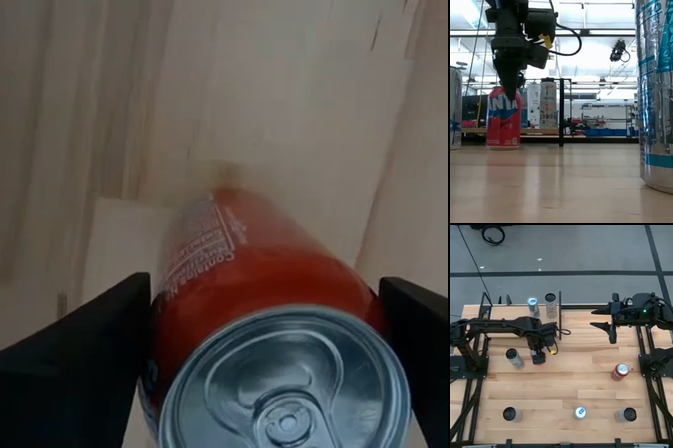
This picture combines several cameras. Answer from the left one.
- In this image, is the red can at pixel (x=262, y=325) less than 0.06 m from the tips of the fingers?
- Yes
